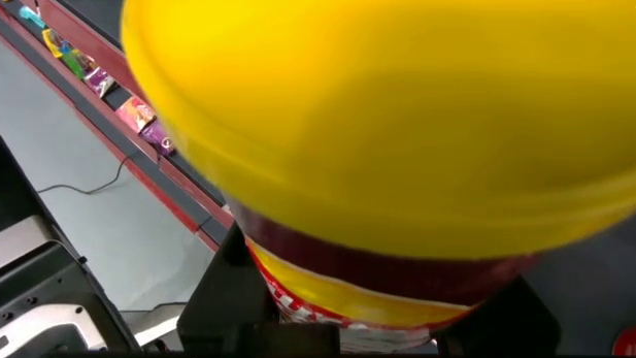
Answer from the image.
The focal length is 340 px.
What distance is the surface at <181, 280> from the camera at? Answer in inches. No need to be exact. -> approx. 46 inches
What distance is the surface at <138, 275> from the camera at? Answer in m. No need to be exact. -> approx. 1.20 meters
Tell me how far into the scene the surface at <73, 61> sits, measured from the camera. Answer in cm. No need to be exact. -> approx. 98 centimeters
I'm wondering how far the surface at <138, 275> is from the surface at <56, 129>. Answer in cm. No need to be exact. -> approx. 79 centimeters
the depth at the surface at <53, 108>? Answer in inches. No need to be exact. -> approx. 59 inches
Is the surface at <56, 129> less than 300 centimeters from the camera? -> yes
